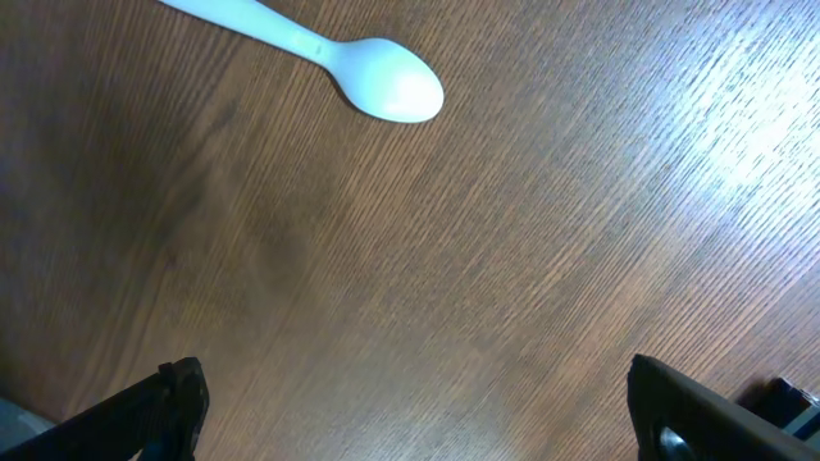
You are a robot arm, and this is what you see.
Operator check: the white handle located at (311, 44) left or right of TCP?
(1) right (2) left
(2) left
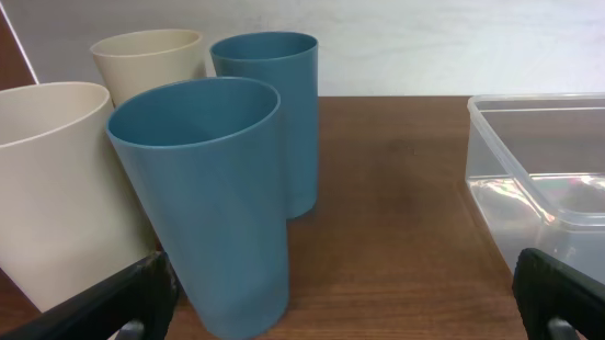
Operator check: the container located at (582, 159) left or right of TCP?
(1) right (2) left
(1) right
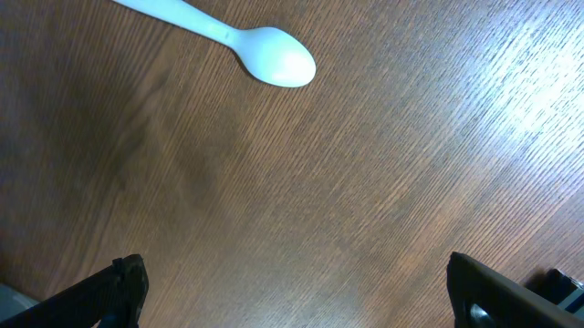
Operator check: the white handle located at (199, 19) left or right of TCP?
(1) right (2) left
(2) left
